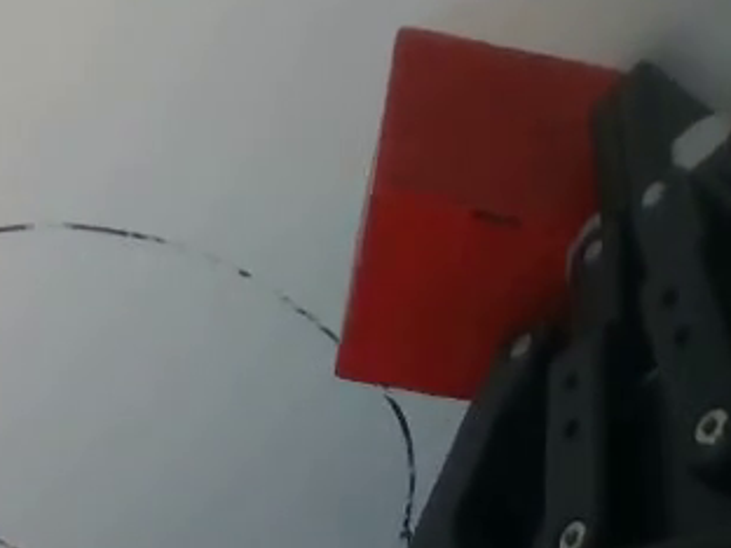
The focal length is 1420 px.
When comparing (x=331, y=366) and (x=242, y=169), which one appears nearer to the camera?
(x=242, y=169)

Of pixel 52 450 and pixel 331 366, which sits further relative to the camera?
pixel 52 450

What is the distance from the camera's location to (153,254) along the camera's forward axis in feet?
1.073

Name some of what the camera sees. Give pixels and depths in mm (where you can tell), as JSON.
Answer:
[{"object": "circle", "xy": [115, 413], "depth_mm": 368}, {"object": "cube", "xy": [453, 225]}]

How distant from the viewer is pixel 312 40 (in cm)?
28.2

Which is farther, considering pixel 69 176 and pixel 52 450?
pixel 52 450

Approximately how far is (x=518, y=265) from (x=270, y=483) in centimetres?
17.1

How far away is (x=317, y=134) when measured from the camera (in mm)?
298

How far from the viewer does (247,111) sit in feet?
0.972

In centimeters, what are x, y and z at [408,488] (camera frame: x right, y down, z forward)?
(1.1, 5.7, 37.8)

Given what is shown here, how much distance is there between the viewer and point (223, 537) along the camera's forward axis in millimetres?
402

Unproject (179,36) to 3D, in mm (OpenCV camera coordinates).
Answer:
(-36, -46, 286)

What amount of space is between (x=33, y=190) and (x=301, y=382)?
0.079 m

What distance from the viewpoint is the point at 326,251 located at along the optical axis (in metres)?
0.321

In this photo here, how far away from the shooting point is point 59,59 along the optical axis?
0.961ft

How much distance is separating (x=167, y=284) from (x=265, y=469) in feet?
0.226

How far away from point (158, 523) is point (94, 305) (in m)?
0.085

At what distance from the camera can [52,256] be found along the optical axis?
1.086 feet
